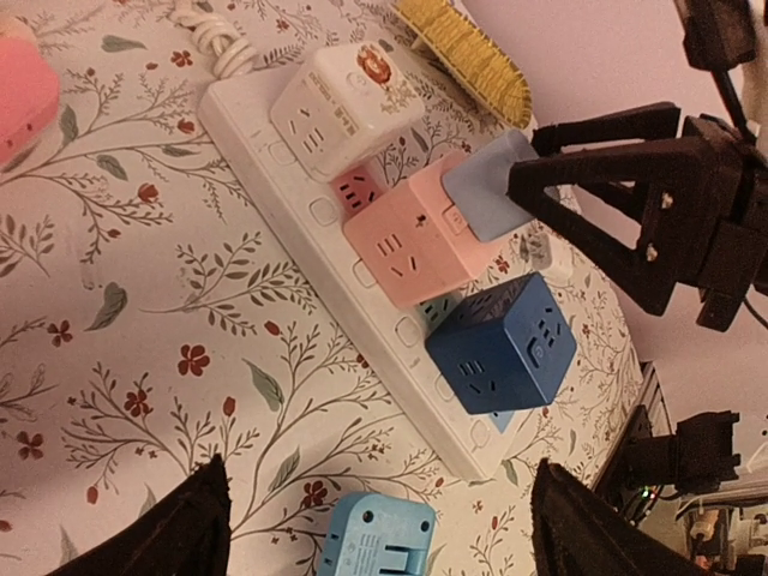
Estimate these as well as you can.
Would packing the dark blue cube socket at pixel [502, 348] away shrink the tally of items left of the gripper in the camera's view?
no
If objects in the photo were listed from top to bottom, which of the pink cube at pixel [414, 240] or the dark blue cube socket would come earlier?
the pink cube
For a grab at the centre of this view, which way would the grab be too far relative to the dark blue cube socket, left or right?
left
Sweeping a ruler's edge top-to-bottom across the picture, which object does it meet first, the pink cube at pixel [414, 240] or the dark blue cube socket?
the pink cube
